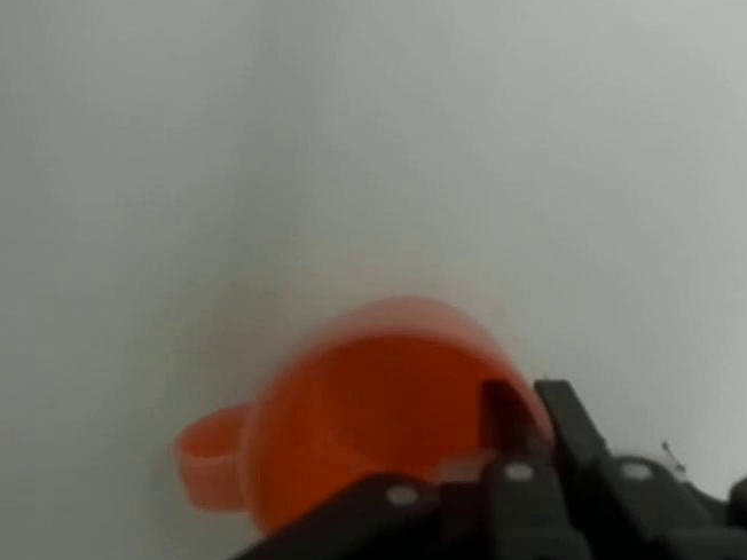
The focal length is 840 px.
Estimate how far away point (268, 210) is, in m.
0.174
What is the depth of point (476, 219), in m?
0.175
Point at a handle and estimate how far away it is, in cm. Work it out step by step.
Position in the image: (205, 448)
Edges: (207, 509), (212, 413)
Apparent span = sqrt((212 - 207)^2 + (509 - 413)^2) = 96 px
Physical span ≈ 2.0 cm
Distance from the camera = focal length * physical span / apparent span = 840 * 2.0 / 96 = 17.5 cm
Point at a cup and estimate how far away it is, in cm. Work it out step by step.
Position in the image: (368, 404)
Edges: (179, 471), (504, 355)
Apparent span = sqrt((504 - 179)^2 + (471 - 355)^2) = 345 px
Physical span ≈ 7.2 cm
Distance from the camera = focal length * physical span / apparent span = 840 * 7.2 / 345 = 17.5 cm
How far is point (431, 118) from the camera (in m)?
0.167
